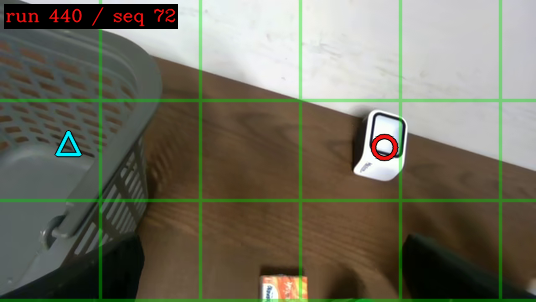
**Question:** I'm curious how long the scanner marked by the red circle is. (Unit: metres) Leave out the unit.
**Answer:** 0.14

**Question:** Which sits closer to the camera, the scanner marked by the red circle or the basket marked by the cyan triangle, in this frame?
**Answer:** basket

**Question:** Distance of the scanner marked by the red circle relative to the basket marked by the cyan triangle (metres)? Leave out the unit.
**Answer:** 0.56

